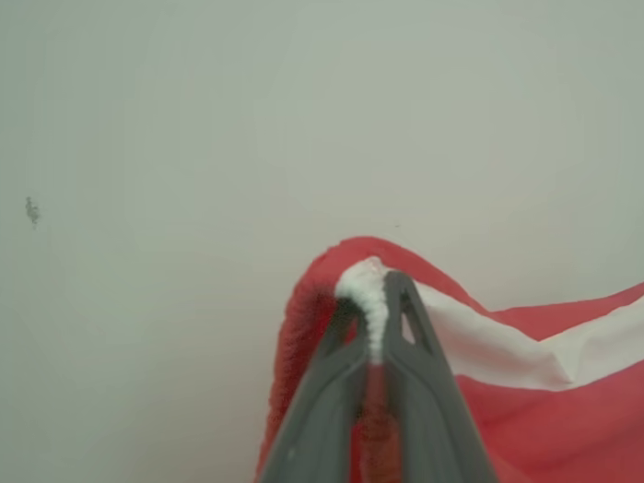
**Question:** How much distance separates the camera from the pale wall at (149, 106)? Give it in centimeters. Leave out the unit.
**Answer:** 18.6

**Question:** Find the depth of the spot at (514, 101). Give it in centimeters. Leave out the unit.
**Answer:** 27.4

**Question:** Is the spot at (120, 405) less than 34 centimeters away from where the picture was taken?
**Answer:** yes

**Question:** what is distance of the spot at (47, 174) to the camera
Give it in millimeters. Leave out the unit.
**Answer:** 174

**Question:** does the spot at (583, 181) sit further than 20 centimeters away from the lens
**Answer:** yes

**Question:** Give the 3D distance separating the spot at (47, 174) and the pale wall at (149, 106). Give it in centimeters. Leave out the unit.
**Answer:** 4.5

